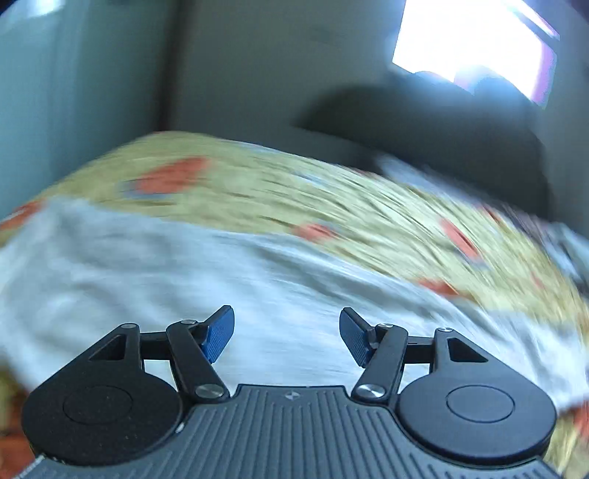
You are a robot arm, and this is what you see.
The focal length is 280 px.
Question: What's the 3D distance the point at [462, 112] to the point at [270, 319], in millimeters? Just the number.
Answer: 1594

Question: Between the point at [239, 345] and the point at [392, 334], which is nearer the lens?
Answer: point at [392, 334]

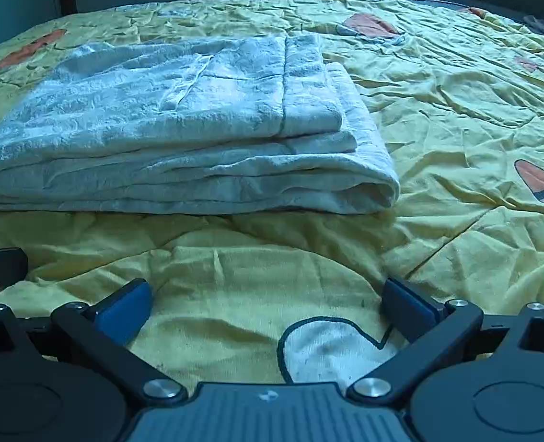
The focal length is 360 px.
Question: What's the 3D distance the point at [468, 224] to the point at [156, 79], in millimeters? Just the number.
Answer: 235

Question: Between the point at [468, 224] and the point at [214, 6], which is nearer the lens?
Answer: point at [468, 224]

